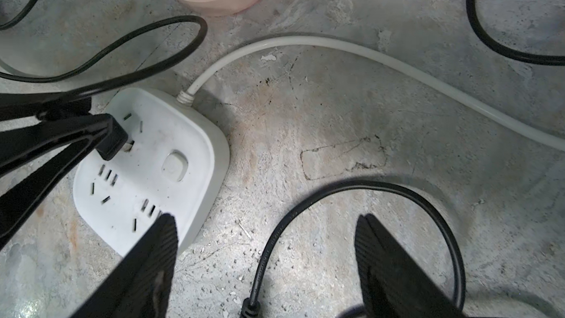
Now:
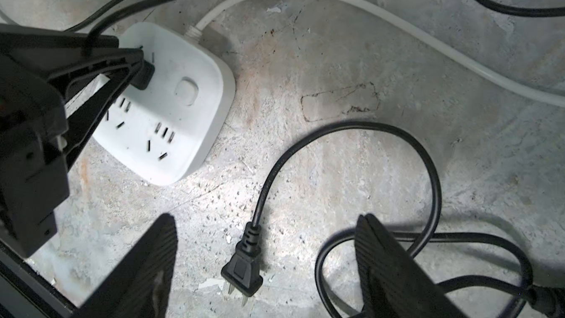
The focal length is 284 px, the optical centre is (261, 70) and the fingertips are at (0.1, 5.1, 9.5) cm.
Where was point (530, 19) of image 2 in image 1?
[550, 66]
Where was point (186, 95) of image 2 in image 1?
[175, 170]
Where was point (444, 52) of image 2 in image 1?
[458, 99]
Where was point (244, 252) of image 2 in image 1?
out of view
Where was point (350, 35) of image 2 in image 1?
[350, 83]
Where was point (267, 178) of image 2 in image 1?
[266, 244]
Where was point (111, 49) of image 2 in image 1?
[75, 120]
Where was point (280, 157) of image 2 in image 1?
[280, 221]
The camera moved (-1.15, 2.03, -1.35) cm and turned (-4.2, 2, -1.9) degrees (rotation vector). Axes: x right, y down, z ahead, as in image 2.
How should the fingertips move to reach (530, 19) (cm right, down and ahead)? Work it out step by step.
Same point in image 1: (550, 66)
Lens distortion: small, but non-square pixels can throw off triangulation
Estimated depth ≈ 18.8 cm
Right of the camera ≈ 17.8 cm
Down from the camera ≈ -3.1 cm
From the fingertips = (right, down, depth) - fingertips = (17.8, -3.1, 18.8) - (0.1, 5.1, 9.5) = (17.7, -8.2, 9.3) cm
If I closed now, would that point be between the fingertips? no
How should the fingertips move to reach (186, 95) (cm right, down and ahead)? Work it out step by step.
Same point in image 1: (175, 170)
Lens distortion: small, but non-square pixels can throw off triangulation
Estimated depth ≈ 20.5 cm
Right of the camera = (x - centre x) * depth / focal length = (186 - 261) * 20.5 / 284 = -5.4 cm
Down from the camera = (y - centre y) * depth / focal length = (95 - 70) * 20.5 / 284 = 1.8 cm
From the fingertips = (right, down, depth) - fingertips = (-5.4, 1.8, 20.5) - (0.1, 5.1, 9.5) = (-5.5, -3.3, 11.0) cm
If I closed now, would that point be between the fingertips? no
